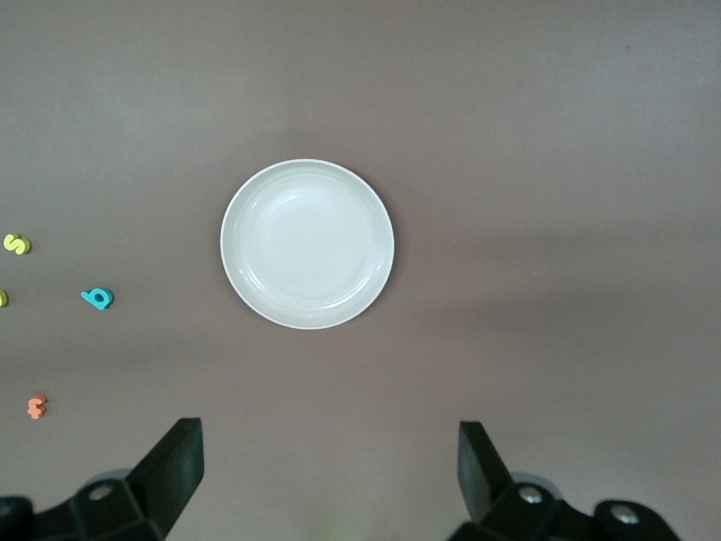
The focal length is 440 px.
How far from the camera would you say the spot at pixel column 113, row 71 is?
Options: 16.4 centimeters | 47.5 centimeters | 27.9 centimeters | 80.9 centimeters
47.5 centimeters
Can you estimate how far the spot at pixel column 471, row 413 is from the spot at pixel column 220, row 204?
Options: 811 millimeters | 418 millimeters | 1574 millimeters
418 millimeters
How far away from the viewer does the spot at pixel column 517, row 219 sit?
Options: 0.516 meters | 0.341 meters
0.516 meters
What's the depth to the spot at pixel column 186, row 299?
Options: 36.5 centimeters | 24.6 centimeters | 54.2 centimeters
54.2 centimeters
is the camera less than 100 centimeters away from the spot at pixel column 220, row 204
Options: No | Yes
Yes
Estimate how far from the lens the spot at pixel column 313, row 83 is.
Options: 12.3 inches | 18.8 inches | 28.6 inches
18.8 inches
